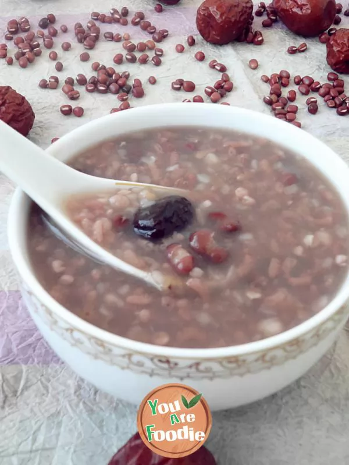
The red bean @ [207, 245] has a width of 0.008 m.
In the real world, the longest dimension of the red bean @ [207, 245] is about 0.013 m.
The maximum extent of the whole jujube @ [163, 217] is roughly 0.020 m.
